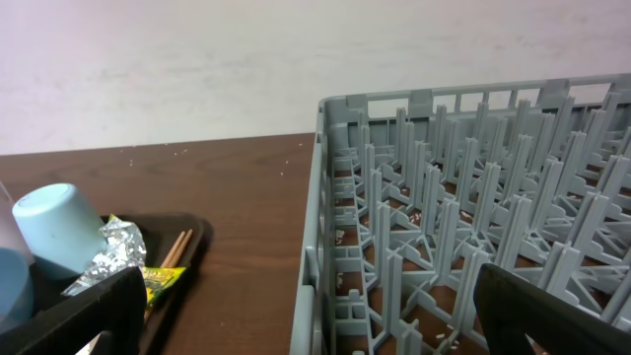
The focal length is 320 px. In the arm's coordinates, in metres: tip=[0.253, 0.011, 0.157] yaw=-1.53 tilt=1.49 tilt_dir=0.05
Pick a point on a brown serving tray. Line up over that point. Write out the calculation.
Brown serving tray: at (161, 226)
Going straight down, the gripper lands: below the image
Offset right in the image ≈ -0.211 m
Offset up in the image ≈ 0.250 m
Image right, in the arm's axes = (cos(yaw), sin(yaw)) = (cos(-1.53), sin(-1.53)) = (0.041, -0.999)
Image up, in the arm's axes = (-sin(yaw), cos(yaw)) = (0.999, 0.041)
Move = offset right * image right + offset up * image up = -0.211 * (0.041, -0.999) + 0.250 * (0.999, 0.041) = (0.241, 0.221) m
Target = tip + move = (0.253, 0.011) + (0.241, 0.221) = (0.494, 0.232) m
Distance to move = sqrt(0.241^2 + 0.221^2) = 0.327 m
Already lined up (within 0.02 m)? 0.327 >= 0.02, so no
